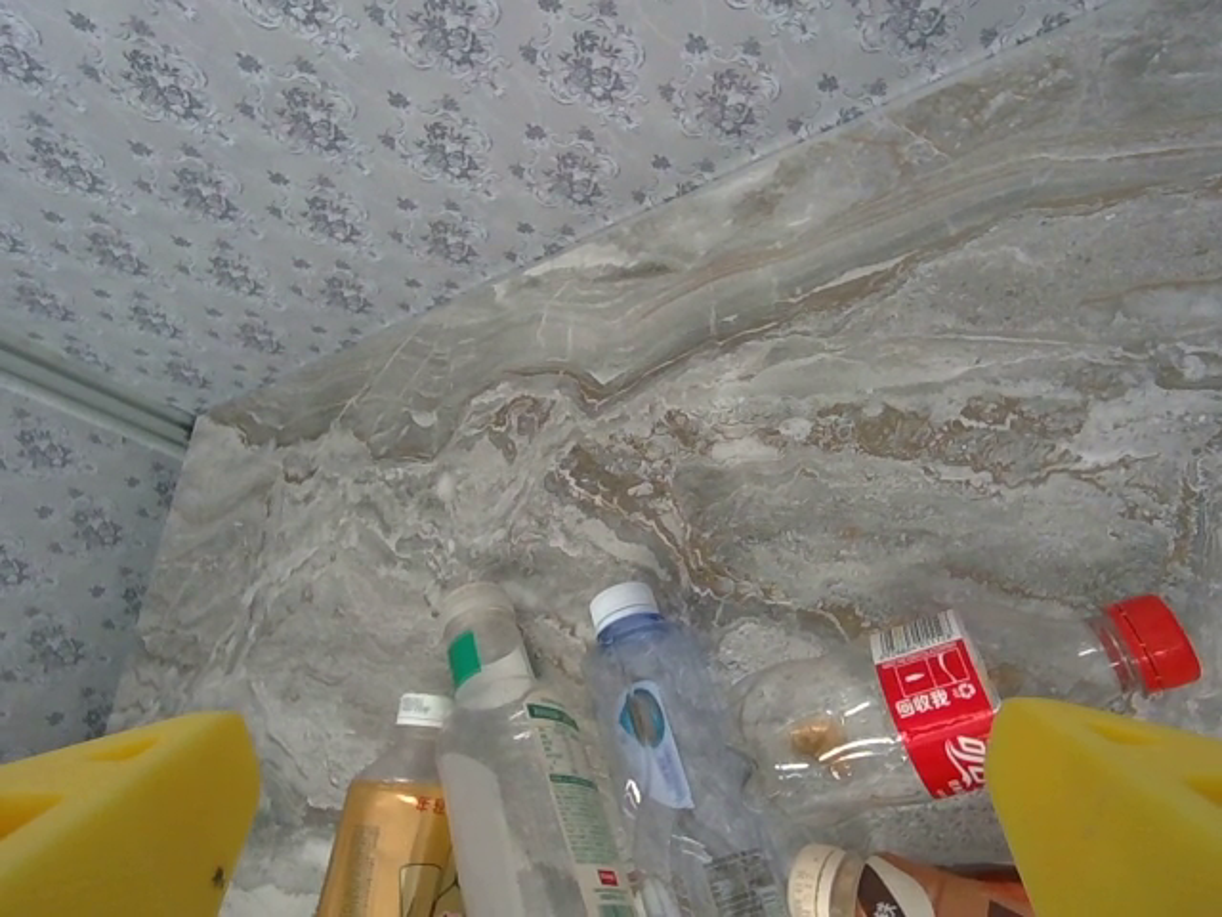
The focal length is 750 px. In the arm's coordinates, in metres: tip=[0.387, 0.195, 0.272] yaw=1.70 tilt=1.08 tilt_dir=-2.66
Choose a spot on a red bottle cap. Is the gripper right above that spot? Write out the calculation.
Red bottle cap: pixel (1152, 631)
Going straight down, the gripper lands at: (984, 837)
Gap right in the image ≈ 0.072 m
Gap up in the image ≈ 0.054 m
Image right, in the arm's axes = (cos(yaw), sin(yaw)) = (cos(1.70), sin(1.70)) = (-0.129, 0.992)
Image up, in the arm's axes = (-sin(yaw), cos(yaw)) = (-0.992, -0.129)
Move = gap right × image right + gap up × image up = 0.072 × (-0.129, 0.992) + 0.054 × (-0.992, -0.129) = (-0.063, 0.064) m
New position = tip + move = (0.387, 0.195) + (-0.063, 0.064) = (0.324, 0.259) m
Length of the move = √((-0.063)² + 0.064²) = 0.090 m
Lined up (within 0.02 m)? 0.090 ≥ 0.02, so no
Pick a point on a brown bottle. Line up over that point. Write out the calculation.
Brown bottle: pixel (392, 860)
Going straight down, the gripper lands at: (984, 837)
Gap right in the image ≈ -0.243 m
Gap up in the image ≈ -0.003 m
Image right, in the arm's axes = (cos(yaw), sin(yaw)) = (cos(1.70), sin(1.70)) = (-0.129, 0.992)
Image up, in the arm's axes = (-sin(yaw), cos(yaw)) = (-0.992, -0.129)
Move = gap right × image right + gap up × image up = -0.243 × (-0.129, 0.992) + (-0.003) × (-0.992, -0.129) = (0.034, -0.241) m
New position = tip + move = (0.387, 0.195) + (0.034, -0.241) = (0.421, -0.046) m
Length of the move = √(0.034² + (-0.241)²) = 0.243 m
Lined up before moving (within 0.02 m)? 0.243 ≥ 0.02, so no
